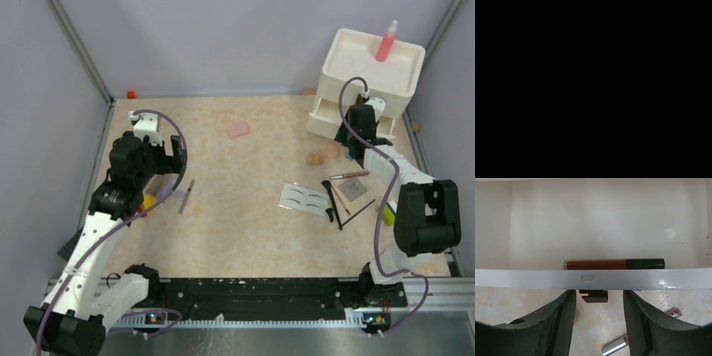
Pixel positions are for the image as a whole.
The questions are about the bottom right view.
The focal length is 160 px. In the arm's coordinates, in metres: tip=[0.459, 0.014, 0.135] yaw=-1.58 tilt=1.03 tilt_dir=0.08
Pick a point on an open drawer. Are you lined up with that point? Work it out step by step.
Open drawer: at (521, 278)
Spot straight below the gripper: (599, 290)
Offset right in the image ≈ -0.052 m
Offset up in the image ≈ 0.008 m
Image right, in the arm's axes = (cos(yaw), sin(yaw)) = (cos(-1.58), sin(-1.58)) = (-0.009, -1.000)
Image up, in the arm's axes = (-sin(yaw), cos(yaw)) = (1.000, -0.009)
Move = offset right · image right + offset up · image up = -0.052 · (-0.009, -1.000) + 0.008 · (1.000, -0.009) = (0.008, 0.052) m
Target = tip + move = (0.459, 0.014) + (0.008, 0.052) = (0.467, 0.066) m
Distance to move = √(0.008² + 0.052²) = 0.053 m
Lined up (within 0.02 m)? 0.053 ≥ 0.02, so no
